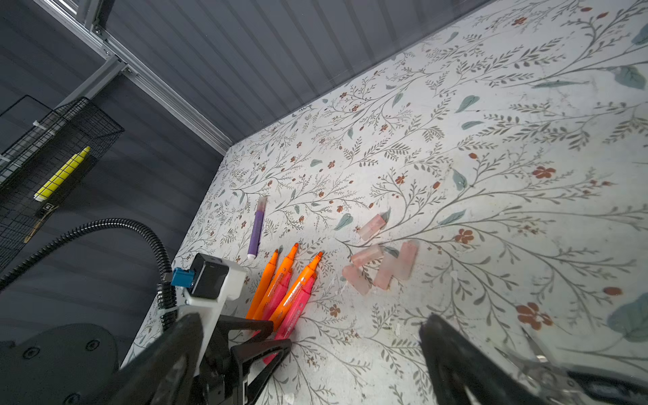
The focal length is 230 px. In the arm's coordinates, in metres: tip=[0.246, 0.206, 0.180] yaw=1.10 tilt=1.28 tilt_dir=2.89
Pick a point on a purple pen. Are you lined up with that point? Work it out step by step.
Purple pen: pixel (257, 232)
Spot straight below the gripper: (430, 378)
Offset right in the image ≈ -0.249 m
Offset up in the image ≈ 0.231 m
Image right, in the arm's axes = (cos(yaw), sin(yaw)) = (cos(1.10), sin(1.10)) = (0.454, 0.891)
Image up, in the arm's axes = (-sin(yaw), cos(yaw)) = (-0.891, 0.454)
Move = offset right × image right + offset up × image up = -0.249 × (0.454, 0.891) + 0.231 × (-0.891, 0.454) = (-0.319, -0.117) m
Target = tip + move = (0.246, 0.206) + (-0.319, -0.117) = (-0.073, 0.089) m
Distance to move = √((-0.319)² + (-0.117)²) = 0.340 m
Lined up (within 0.02 m)? 0.340 ≥ 0.02, so no
